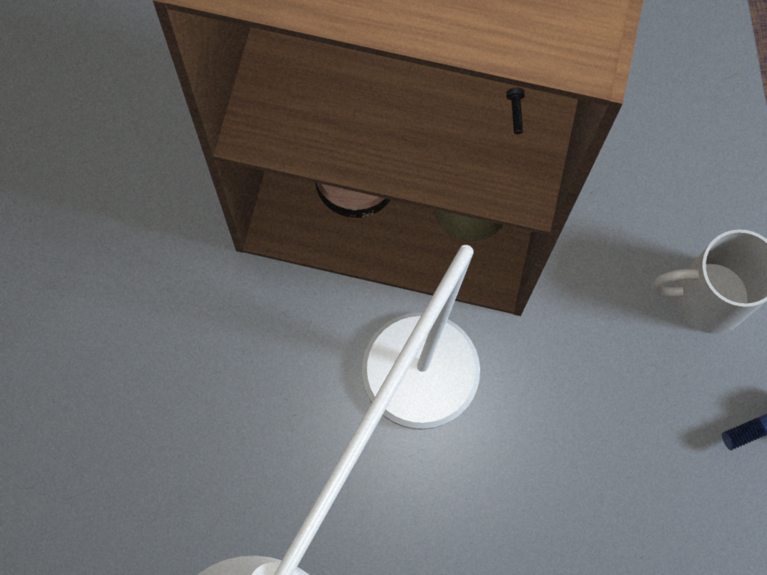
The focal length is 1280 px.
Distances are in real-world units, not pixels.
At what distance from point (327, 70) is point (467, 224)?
0.835ft

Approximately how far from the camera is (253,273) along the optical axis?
1311mm

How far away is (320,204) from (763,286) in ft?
1.475

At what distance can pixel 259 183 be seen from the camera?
131.8 centimetres

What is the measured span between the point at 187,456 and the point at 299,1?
1.938 feet

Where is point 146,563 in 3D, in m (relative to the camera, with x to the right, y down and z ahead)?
(-0.228, 0.265, 1.233)

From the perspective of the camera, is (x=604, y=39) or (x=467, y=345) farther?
(x=467, y=345)

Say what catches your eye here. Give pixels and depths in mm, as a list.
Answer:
- mug (729, 277): 1313 mm

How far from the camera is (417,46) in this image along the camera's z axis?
2.610 feet

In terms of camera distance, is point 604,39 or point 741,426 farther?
point 741,426

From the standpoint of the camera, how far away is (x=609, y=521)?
4.100 ft

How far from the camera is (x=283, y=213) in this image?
1321 mm

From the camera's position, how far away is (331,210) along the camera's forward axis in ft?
4.320

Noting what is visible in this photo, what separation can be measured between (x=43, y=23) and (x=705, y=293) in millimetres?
751

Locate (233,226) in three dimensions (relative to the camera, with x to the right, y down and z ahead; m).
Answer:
(-0.145, -0.059, 1.234)

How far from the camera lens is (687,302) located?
127.1cm

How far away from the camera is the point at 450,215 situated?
1.257m

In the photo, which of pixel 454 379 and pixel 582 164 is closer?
pixel 582 164
